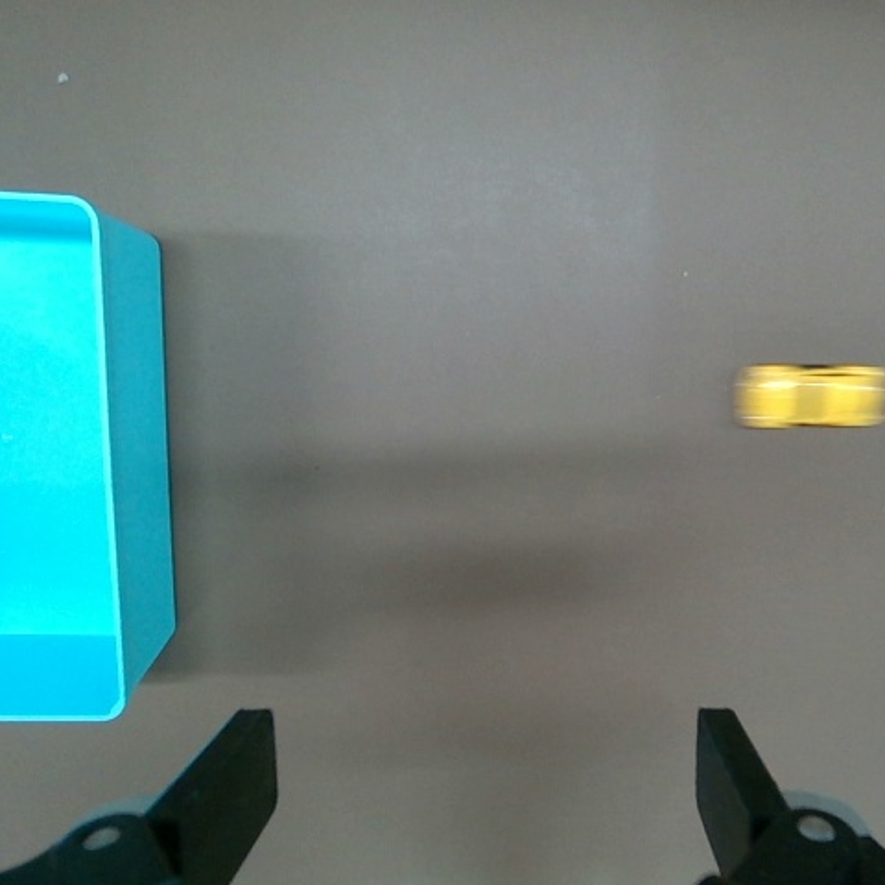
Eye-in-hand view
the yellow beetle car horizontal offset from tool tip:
Right: 0.197 m.
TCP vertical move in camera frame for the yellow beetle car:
Up.
